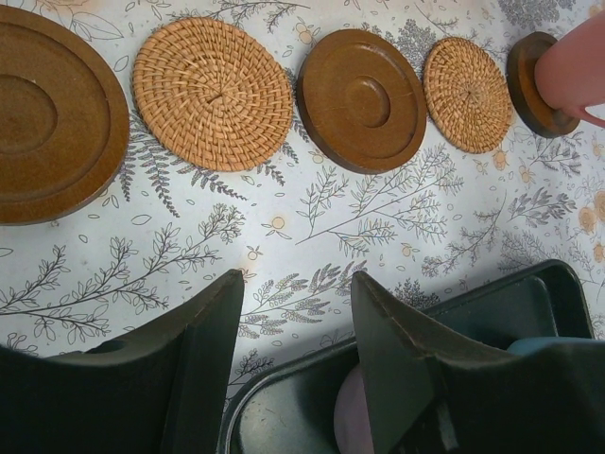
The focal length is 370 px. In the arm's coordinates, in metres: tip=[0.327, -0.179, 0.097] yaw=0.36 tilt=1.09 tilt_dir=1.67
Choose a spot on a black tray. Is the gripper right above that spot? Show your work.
Black tray: at (280, 413)
Spot straight below the gripper: (236, 281)
Offset right in the image ≈ 0.029 m
Offset up in the image ≈ -0.081 m
Image right, in the arm's axes = (cos(yaw), sin(yaw)) = (cos(0.36), sin(0.36)) = (0.936, 0.352)
Image up, in the arm's axes = (-sin(yaw), cos(yaw)) = (-0.352, 0.936)
Move = offset right × image right + offset up × image up = 0.029 × (0.936, 0.352) + (-0.081) × (-0.352, 0.936) = (0.056, -0.066) m
Goal = tip + move = (0.327, -0.179) + (0.056, -0.066) = (0.383, -0.245) m
Distance to move = √(0.056² + (-0.066)²) = 0.087 m
Lined up (within 0.02 m)? 0.087 ≥ 0.02, so no
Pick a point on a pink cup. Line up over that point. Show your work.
Pink cup: at (570, 71)
Spot straight below the gripper: (236, 281)
Offset right in the image ≈ 0.287 m
Offset up in the image ≈ 0.190 m
Image right, in the arm's axes = (cos(yaw), sin(yaw)) = (cos(0.36), sin(0.36)) = (0.936, 0.352)
Image up, in the arm's axes = (-sin(yaw), cos(yaw)) = (-0.352, 0.936)
Move = offset right × image right + offset up × image up = 0.287 × (0.936, 0.352) + 0.190 × (-0.352, 0.936) = (0.202, 0.279) m
Goal = tip + move = (0.327, -0.179) + (0.202, 0.279) = (0.529, 0.100) m
Distance to move = √(0.202² + 0.279²) = 0.344 m
Already lined up (within 0.02 m)? 0.344 ≥ 0.02, so no
